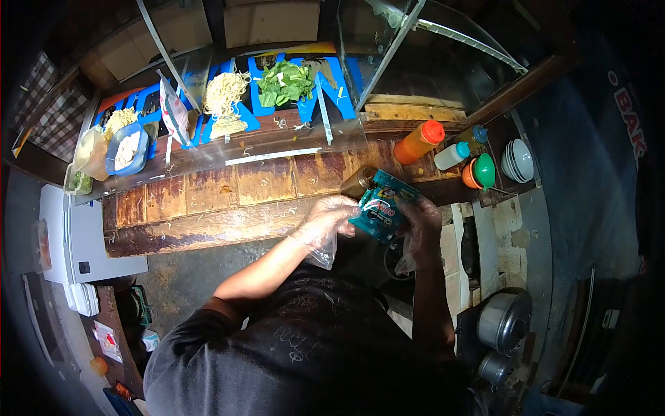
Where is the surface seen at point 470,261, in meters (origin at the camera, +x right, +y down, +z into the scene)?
(1.005, 0.394, 1.212)

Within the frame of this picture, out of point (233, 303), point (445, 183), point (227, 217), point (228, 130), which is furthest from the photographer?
point (445, 183)

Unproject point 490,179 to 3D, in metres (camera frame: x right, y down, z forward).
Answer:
(0.550, -0.087, 0.562)

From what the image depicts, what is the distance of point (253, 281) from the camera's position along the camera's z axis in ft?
1.145

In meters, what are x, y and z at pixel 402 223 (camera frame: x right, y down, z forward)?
(0.142, 0.033, 0.383)

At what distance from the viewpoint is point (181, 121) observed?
32.5cm

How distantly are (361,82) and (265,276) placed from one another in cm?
50.0

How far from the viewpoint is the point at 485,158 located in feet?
1.849

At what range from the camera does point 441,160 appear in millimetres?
604

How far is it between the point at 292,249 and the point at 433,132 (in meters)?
0.409

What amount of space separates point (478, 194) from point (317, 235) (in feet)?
2.162

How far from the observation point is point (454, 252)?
3.041ft

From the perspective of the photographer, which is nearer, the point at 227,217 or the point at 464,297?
the point at 227,217

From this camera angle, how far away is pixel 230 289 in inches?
13.18

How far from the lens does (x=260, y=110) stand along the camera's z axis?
0.426 meters

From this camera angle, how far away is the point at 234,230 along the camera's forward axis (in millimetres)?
509

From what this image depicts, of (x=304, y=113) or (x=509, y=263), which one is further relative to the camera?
(x=509, y=263)

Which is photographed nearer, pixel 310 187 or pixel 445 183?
pixel 310 187

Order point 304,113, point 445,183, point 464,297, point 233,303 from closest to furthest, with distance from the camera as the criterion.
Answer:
point 233,303 < point 304,113 < point 445,183 < point 464,297

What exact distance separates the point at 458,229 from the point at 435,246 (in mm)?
796

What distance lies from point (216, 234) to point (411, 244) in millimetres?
457

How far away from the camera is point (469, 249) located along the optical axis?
1.193 meters

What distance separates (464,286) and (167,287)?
1.917 metres
